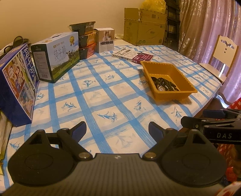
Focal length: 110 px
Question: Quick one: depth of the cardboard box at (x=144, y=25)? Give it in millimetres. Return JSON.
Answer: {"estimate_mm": 908}

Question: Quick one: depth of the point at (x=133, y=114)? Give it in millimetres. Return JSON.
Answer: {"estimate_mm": 366}

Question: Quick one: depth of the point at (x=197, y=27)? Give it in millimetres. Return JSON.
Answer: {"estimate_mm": 1229}

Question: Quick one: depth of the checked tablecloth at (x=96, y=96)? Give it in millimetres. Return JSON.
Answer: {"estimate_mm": 427}

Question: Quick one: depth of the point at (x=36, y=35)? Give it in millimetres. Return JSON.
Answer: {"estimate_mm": 838}

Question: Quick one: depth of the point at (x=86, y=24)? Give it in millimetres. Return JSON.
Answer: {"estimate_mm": 570}

